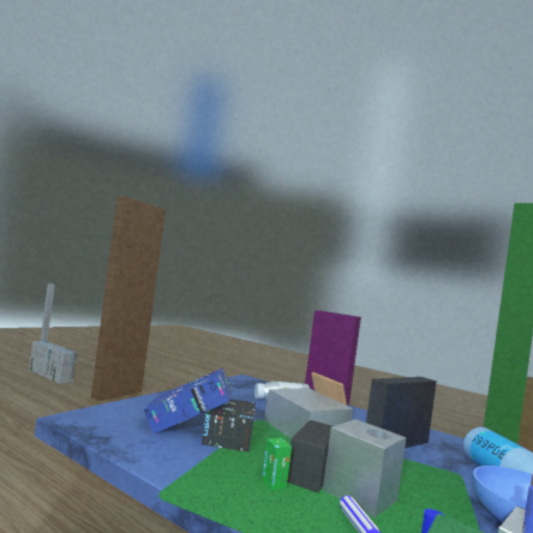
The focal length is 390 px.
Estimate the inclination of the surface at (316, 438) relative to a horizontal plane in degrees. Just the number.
1
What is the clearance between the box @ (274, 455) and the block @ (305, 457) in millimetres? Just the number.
8
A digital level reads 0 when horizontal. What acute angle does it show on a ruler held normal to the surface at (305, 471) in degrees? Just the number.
0
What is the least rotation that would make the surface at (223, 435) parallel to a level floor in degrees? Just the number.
90
